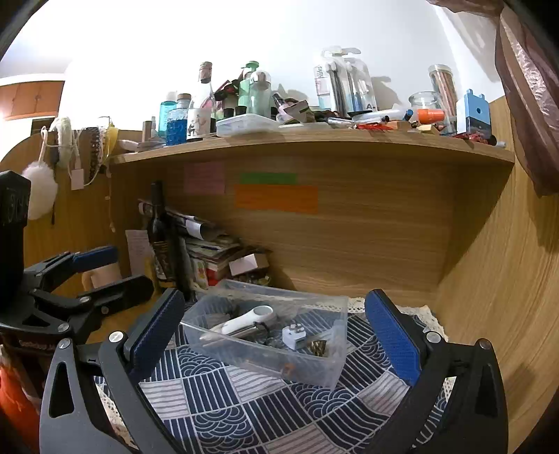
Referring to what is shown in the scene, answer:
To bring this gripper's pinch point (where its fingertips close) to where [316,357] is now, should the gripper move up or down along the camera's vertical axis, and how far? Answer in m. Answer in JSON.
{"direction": "down", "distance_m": 0.124}

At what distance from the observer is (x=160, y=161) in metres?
0.45

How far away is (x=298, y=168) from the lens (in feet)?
1.50

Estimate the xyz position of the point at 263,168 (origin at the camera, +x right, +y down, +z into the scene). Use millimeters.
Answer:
(-26, -148, 488)

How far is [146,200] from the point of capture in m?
0.50

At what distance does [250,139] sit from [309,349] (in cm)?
34.5

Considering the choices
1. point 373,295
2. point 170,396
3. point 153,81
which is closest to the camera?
point 373,295

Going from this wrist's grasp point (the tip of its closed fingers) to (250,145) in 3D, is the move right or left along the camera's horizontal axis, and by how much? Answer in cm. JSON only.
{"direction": "left", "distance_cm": 3.2}

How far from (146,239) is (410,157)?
622 millimetres

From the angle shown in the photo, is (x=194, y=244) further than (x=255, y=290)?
Yes

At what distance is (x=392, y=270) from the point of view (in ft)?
1.43

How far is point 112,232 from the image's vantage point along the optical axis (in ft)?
1.43

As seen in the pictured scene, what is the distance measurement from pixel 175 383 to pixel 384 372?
331 mm

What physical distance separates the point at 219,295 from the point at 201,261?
0.338 feet

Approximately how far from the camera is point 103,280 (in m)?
0.37

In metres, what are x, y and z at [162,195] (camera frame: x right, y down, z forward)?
(-0.246, -0.079, 0.423)

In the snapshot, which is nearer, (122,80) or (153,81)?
(153,81)

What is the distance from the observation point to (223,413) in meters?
0.21

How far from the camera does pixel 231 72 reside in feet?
1.52

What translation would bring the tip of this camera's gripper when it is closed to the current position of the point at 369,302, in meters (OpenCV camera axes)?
(0.050, 0.002, -0.026)

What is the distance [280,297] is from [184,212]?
38.9 cm

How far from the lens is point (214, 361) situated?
0.30 meters

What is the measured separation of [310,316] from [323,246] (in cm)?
16.1

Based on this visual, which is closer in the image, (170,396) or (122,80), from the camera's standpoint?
(170,396)

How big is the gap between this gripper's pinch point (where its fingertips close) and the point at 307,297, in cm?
29.0

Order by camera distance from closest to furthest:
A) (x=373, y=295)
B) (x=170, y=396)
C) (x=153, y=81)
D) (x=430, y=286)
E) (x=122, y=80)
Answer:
(x=373, y=295)
(x=170, y=396)
(x=430, y=286)
(x=153, y=81)
(x=122, y=80)

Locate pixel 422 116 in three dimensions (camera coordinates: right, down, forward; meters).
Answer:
(0.186, -0.144, 0.195)
